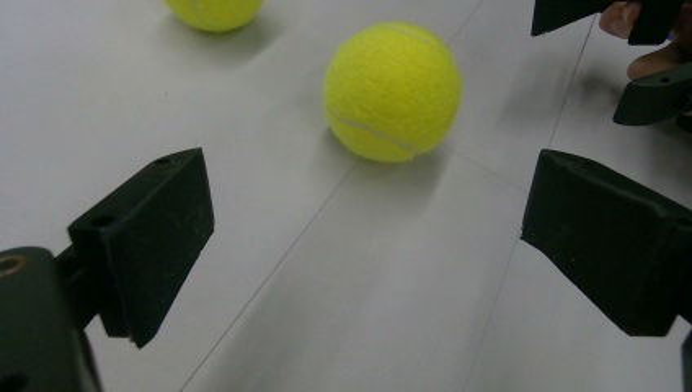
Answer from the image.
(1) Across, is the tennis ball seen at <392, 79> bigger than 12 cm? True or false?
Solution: False
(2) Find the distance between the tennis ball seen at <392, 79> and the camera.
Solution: 146 mm
